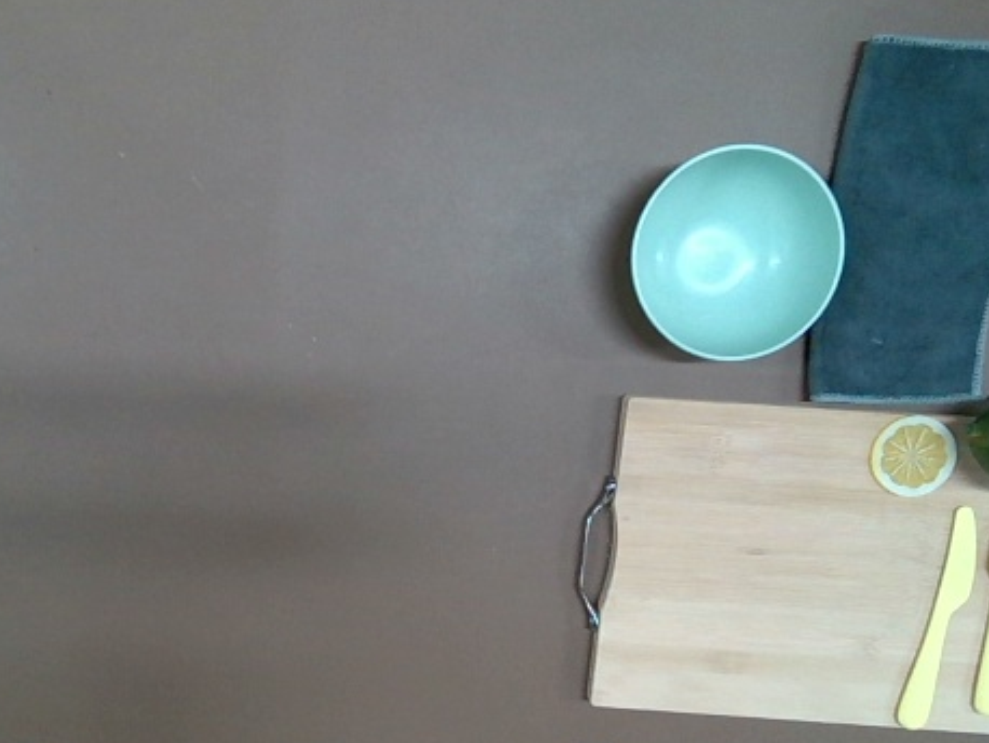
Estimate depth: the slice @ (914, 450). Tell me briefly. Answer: The slice @ (914, 450) sits about 581 mm away.
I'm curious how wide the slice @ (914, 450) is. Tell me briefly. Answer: My estimate is 59 mm.
